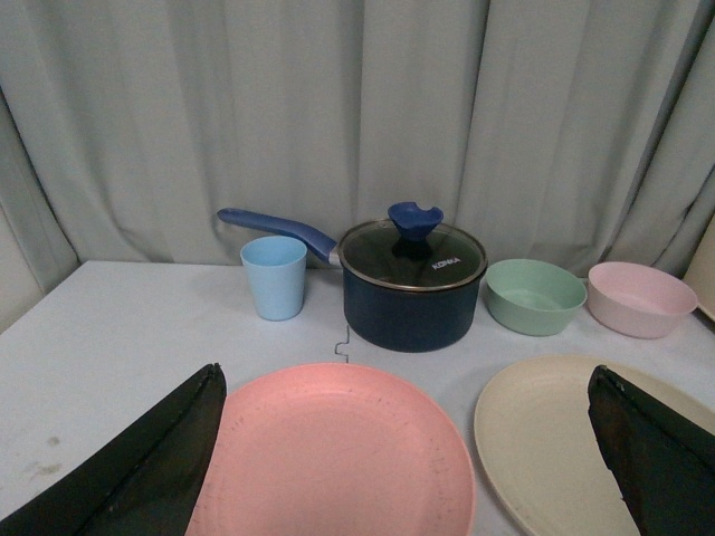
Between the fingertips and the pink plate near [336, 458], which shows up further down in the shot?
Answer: the pink plate near [336, 458]
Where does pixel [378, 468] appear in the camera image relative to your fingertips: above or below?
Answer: below
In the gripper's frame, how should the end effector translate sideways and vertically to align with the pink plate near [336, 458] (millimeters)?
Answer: left 26mm, down 256mm
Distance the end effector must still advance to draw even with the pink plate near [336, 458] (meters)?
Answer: 0.173m
